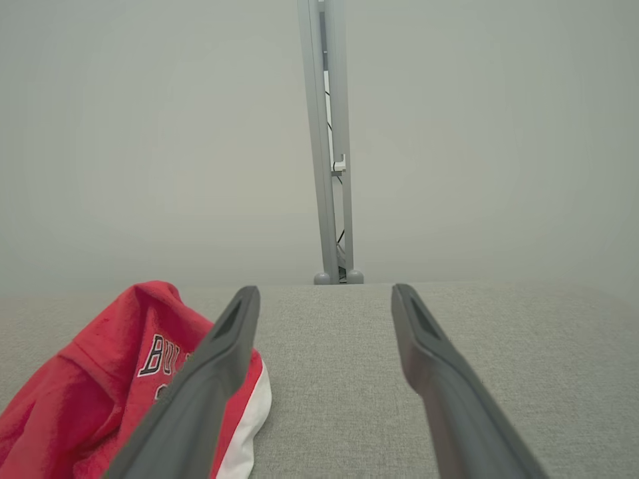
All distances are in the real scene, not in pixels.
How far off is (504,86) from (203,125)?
56.0cm

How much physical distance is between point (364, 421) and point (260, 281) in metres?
0.563

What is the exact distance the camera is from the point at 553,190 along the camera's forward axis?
25.25 inches

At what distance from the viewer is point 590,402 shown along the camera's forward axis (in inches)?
9.56

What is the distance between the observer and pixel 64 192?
72.3 cm

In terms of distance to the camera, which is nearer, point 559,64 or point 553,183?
point 559,64

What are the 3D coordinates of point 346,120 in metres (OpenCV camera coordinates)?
(0.050, -0.228, 0.644)

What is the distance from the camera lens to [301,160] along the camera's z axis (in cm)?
67.4

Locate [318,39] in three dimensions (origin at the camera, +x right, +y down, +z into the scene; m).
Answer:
(-0.002, -0.353, 0.603)

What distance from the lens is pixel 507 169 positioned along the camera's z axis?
2.095ft

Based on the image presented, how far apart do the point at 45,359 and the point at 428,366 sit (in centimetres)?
42.7

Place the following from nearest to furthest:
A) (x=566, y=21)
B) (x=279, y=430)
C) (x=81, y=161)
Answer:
(x=279, y=430)
(x=566, y=21)
(x=81, y=161)

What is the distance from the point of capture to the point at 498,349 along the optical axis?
0.306m

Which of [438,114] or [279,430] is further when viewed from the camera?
[438,114]

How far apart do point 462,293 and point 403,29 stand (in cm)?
45.8

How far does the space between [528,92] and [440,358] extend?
2.227 ft

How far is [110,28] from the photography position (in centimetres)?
60.6

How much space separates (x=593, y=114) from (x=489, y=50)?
222 millimetres

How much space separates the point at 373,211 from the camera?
704mm

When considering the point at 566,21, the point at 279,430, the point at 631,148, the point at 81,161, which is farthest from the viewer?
the point at 81,161

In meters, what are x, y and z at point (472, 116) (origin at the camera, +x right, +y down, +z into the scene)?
(0.279, -0.226, 0.613)

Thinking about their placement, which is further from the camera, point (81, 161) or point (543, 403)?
point (81, 161)

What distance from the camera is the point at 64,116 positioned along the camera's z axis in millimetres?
665
